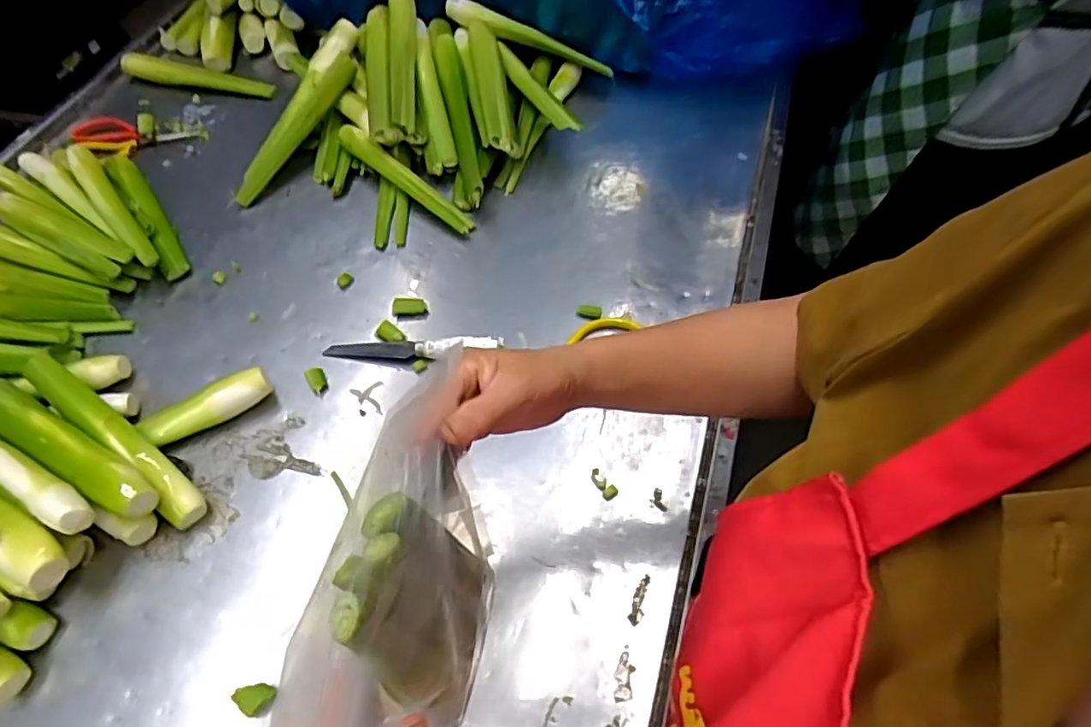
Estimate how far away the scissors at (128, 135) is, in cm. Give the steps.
Edge pixels: (69, 137), (205, 131)
Real span across the view ~ 21.3 cm
Span in the image = sqrt((205 - 69)**2 + (137 - 131)**2) = 136 px
Focal length ~ 580 px
Depth = focal length * real span / span in the image = 580 * 21.3 / 136 = 90.8 cm
